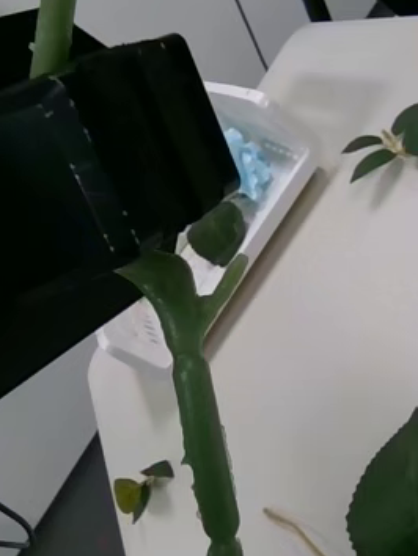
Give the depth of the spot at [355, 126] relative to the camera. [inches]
29.8in

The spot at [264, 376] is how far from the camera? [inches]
26.2in

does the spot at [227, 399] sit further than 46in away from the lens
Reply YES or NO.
NO

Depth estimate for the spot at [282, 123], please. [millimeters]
733mm

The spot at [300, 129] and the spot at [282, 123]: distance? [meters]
0.023m

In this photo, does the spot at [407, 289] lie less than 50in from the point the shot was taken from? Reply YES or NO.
YES

